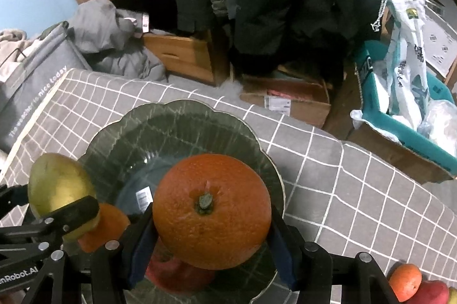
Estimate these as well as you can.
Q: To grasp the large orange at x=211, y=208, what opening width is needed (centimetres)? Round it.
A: 6 centimetres.
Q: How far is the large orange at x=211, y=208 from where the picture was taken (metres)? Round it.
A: 0.08 metres.
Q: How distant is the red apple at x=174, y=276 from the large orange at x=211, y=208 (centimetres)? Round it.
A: 9 centimetres.
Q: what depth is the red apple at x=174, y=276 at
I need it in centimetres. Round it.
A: 13 centimetres.
